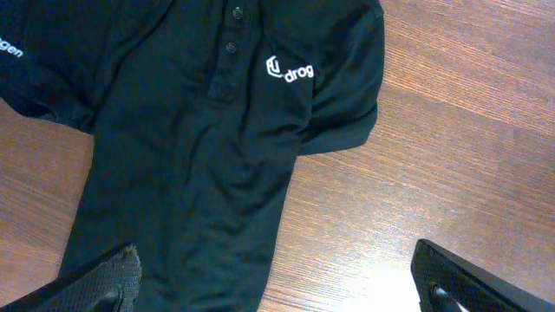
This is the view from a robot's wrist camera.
Input: Does pointing the jaws straight at the white logo seen at (305,72) require an upward or a downward shift in the gripper camera image?
Output: Camera frame says up.
Input: Does pointing the jaws straight at the black polo require an upward or a downward shift in the gripper camera image?
Output: Camera frame says up.
Input: Along the tool's pointing axis, how far past the tip is the white logo seen at (305,72)?
Output: About 0.218 m.
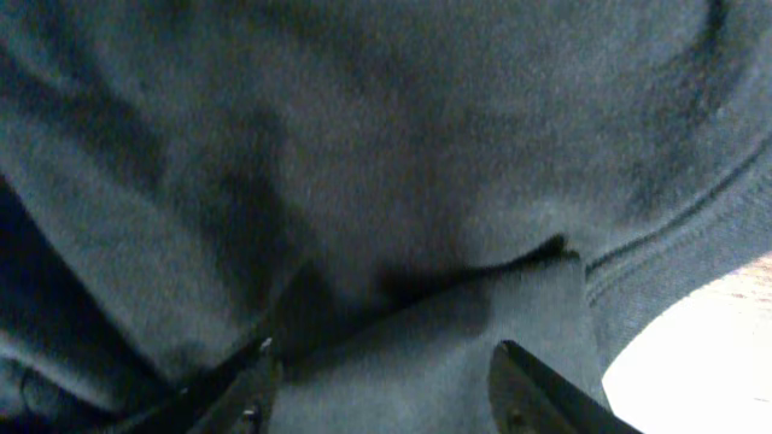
Input: Does pointing the jaws straight at the fabric seen at (287,163) require an upward or a downward shift in the gripper camera image?
Output: Camera frame says up.
Input: Along the tool's pointing axis, how far past the tip is the fabric seen at (287,163)?
Output: About 0.028 m.
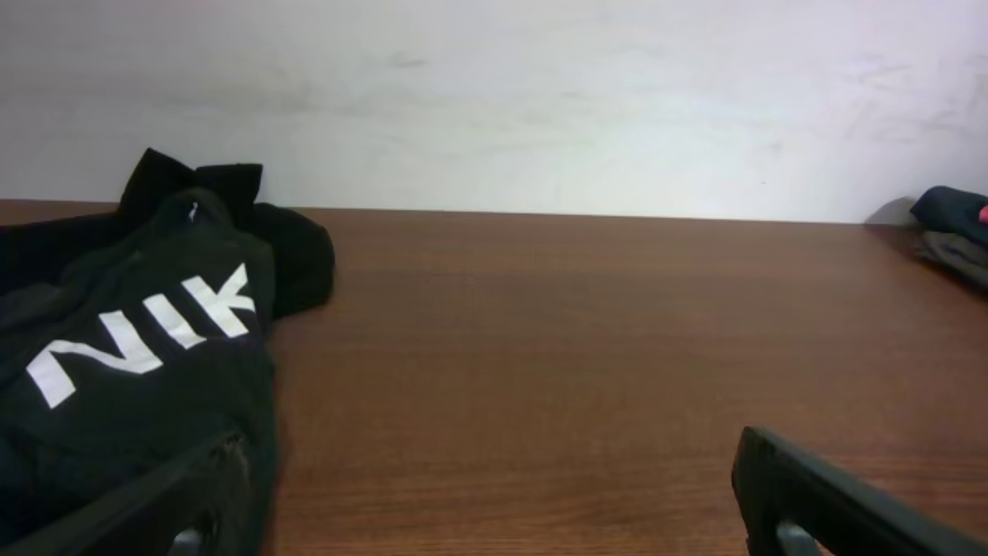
Input: Along the tool's pointing axis, how far past the tip is the white logo?
Output: About 0.200 m.
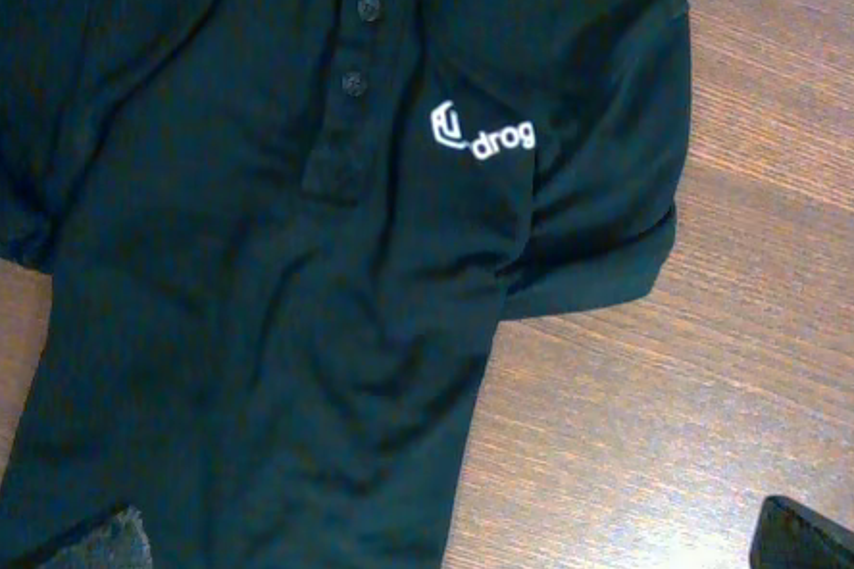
Input: Along the tool's pointing axis, how far past the tip is the black polo?
Output: About 0.212 m.
